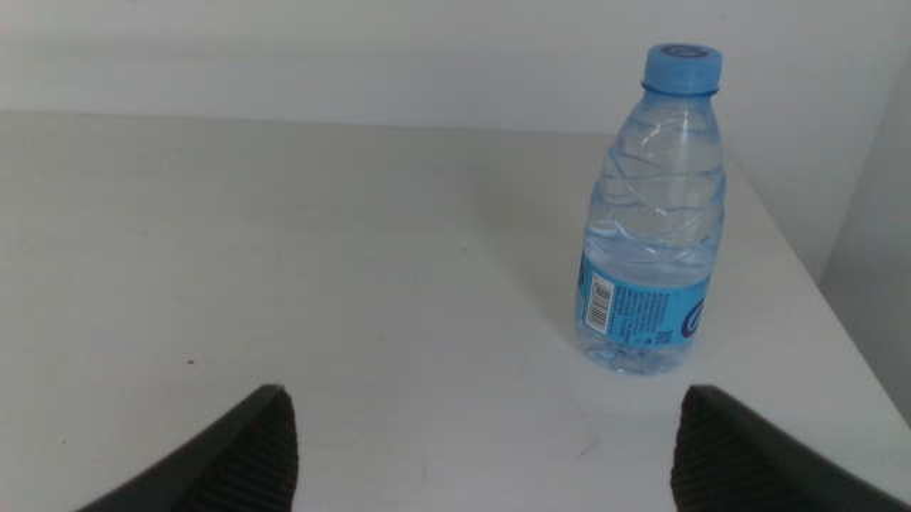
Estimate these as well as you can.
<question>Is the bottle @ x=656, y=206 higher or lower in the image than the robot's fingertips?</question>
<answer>The bottle @ x=656, y=206 is higher in the image.</answer>
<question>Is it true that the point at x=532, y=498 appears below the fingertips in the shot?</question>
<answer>Yes.</answer>
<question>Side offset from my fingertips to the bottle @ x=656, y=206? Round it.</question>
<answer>The left/right displacement of the bottle @ x=656, y=206 relative to the tool tip is 8 centimeters right.</answer>
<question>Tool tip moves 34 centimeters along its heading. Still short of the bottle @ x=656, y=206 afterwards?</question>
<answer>No</answer>
